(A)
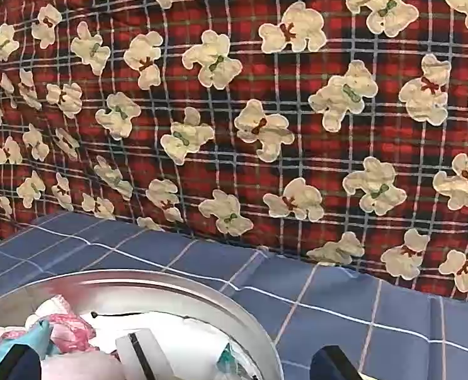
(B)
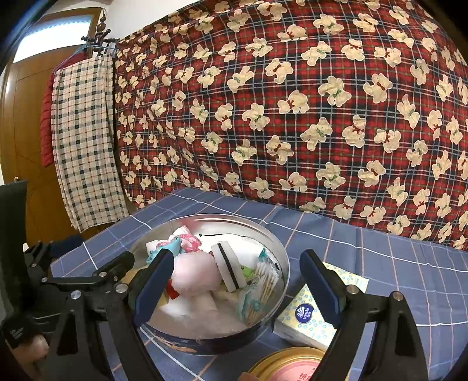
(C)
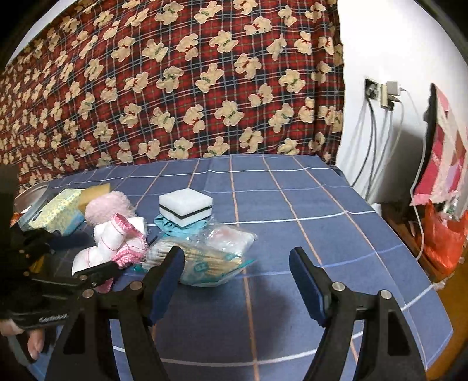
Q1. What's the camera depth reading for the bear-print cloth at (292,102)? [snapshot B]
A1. 0.362 metres

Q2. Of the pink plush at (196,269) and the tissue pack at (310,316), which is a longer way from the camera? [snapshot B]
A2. The pink plush

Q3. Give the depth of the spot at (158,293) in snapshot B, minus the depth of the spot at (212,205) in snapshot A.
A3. -0.444 metres

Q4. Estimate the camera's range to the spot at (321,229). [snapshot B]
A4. 0.412 metres

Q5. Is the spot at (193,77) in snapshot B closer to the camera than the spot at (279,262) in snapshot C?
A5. No

